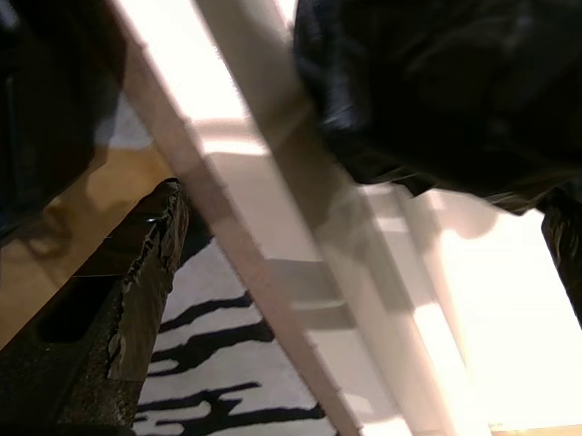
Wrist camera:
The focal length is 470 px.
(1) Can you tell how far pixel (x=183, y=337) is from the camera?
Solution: 82.3 centimetres
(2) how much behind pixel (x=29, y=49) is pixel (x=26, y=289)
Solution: 46.0 centimetres
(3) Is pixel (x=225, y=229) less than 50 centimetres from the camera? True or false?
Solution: false
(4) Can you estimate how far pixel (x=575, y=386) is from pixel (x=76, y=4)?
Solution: 64.5 centimetres
